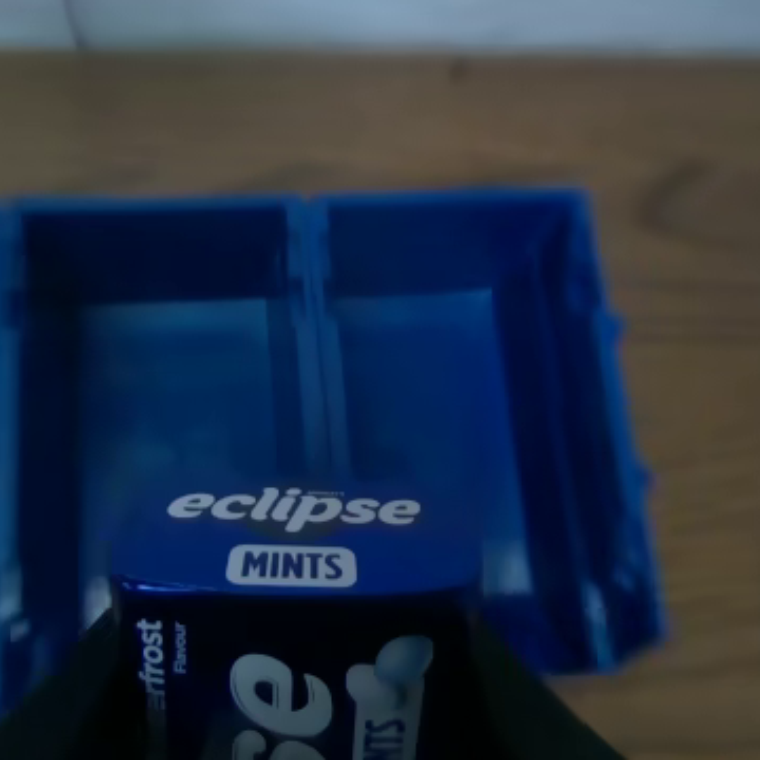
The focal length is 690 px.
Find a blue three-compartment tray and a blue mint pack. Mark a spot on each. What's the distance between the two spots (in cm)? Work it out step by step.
Blue three-compartment tray: pixel (134, 345), depth ~ 28.7 cm
Blue mint pack: pixel (294, 587), depth ~ 6.0 cm
Offset in the image plane ~ 8.0 cm
Depth offset = 28.7 - 6.0 = 22.7 cm
Total distance = sqrt(offset in the image plane**2 + depth offset**2) = sqrt(8.0**2 + 22.7**2) = 24.1 cm
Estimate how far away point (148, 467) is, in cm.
27.6
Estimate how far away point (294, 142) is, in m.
0.325
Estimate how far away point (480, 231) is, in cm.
25.5
